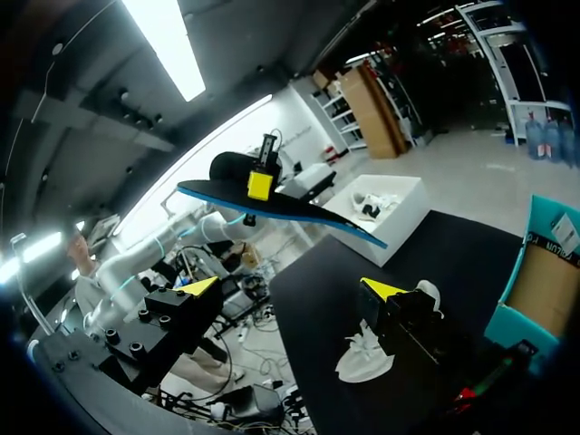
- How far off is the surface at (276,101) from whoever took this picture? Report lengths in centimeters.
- Around 434.4 cm.
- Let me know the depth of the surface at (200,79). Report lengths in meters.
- Somewhere near 1.626 m.
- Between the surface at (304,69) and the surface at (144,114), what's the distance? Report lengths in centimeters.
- roughly 388.7 cm
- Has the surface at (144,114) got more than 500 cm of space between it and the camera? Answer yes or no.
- no
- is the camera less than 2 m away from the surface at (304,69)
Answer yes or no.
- no
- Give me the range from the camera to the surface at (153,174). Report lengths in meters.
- It's about 4.014 m away.
